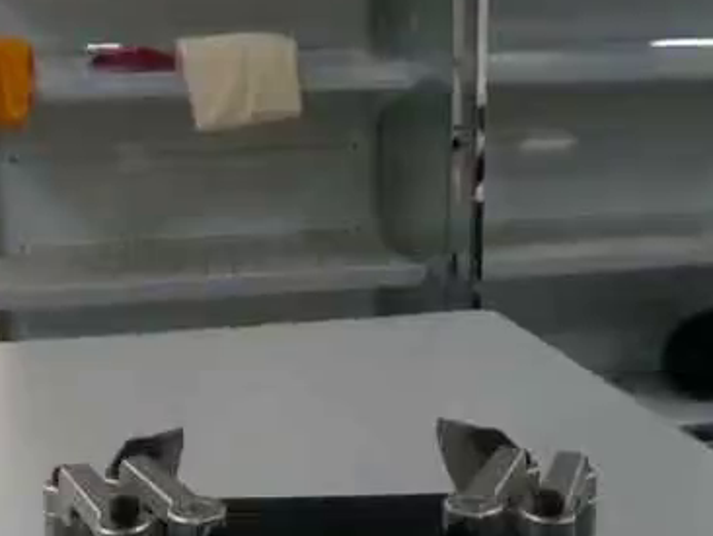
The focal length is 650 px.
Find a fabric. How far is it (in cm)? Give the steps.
Position in the image: (242, 76)
Edges: (187, 85), (299, 75)
Size in the image = sqrt((299 - 187)**2 + (85 - 75)**2) = 112 px
True size ~ 19.6 cm
Depth = focal length * true size / size in the image = 650 * 19.6 / 112 = 113.8 cm
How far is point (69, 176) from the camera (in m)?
1.48
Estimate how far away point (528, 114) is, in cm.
155.7
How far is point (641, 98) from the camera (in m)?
1.58
